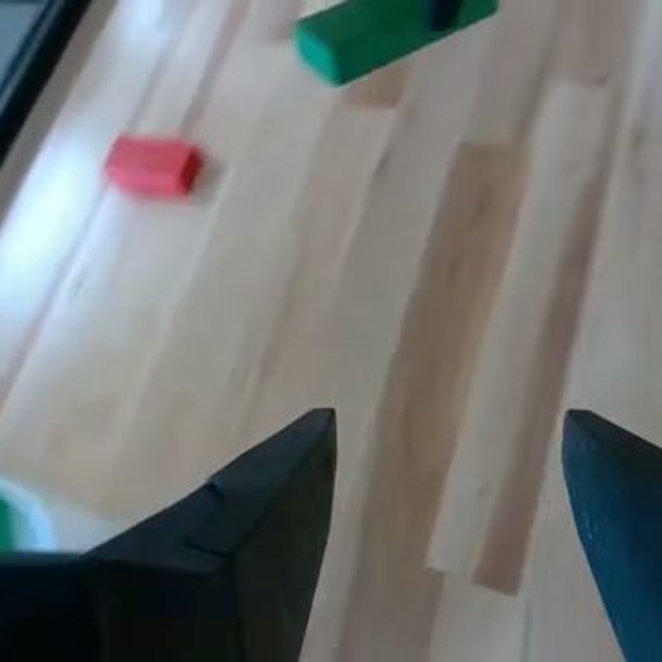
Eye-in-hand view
If the red block @ (x=153, y=164) were spun around to face directly toward the green block @ (x=353, y=37), which side of the picture would it be facing, left or right?
Answer:
Right
Would taping a card over the right half of the image leave the red block @ (x=153, y=164) mostly uncovered?
Answer:
Yes
